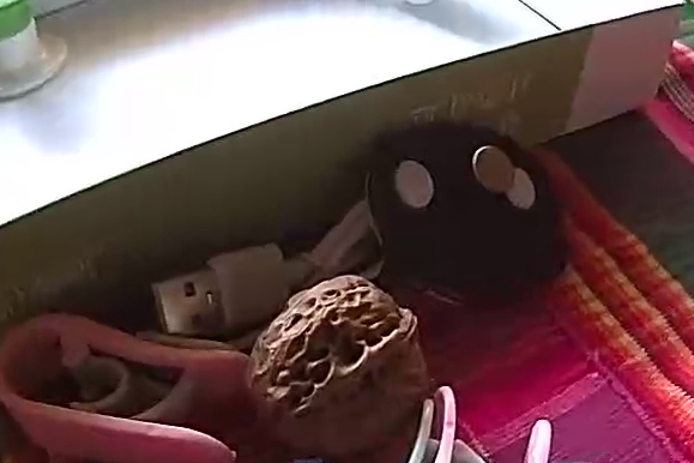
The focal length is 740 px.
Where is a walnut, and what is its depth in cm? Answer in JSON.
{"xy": [336, 366], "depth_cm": 11.8}
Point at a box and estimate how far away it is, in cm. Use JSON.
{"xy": [223, 95], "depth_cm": 19.4}
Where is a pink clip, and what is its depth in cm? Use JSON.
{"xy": [150, 442], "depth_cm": 11.3}
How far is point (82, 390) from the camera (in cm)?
12.4
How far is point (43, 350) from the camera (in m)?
0.123
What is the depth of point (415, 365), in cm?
12.6
